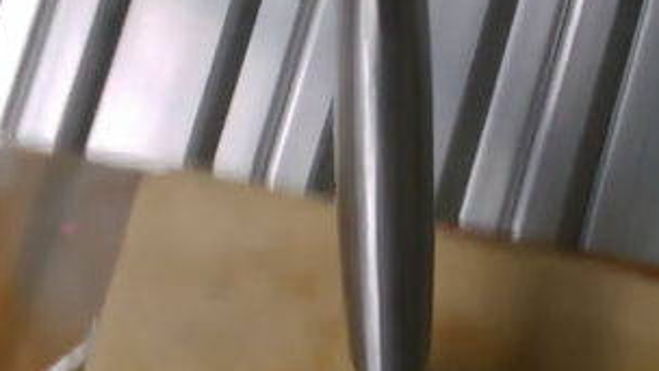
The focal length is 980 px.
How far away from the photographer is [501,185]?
307mm

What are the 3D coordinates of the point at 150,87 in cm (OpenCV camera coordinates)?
(-5.6, -3.1, 32.0)

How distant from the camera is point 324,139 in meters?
0.313

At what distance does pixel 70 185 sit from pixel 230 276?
0.064 m

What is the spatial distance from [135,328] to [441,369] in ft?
0.294

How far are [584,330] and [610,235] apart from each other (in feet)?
0.124

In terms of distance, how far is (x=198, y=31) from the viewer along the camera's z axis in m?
0.322

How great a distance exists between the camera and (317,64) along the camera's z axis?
1.041ft

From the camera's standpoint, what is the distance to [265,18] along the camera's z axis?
12.62 inches

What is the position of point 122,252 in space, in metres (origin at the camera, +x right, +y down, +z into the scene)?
(-0.060, 0.020, 0.293)

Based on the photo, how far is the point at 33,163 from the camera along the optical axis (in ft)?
1.041

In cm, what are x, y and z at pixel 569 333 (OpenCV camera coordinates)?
(7.0, 4.3, 27.9)

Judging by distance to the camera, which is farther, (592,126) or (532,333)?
(592,126)

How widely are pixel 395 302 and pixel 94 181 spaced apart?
0.170m

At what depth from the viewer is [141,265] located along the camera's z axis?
0.291 m

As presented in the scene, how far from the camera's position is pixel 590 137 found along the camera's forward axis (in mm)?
307

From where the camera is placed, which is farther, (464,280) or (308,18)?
(308,18)

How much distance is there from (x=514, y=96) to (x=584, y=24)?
3.2 centimetres

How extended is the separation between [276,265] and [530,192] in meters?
0.084

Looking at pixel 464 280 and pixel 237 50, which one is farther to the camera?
pixel 237 50

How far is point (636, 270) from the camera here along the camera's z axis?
0.296m
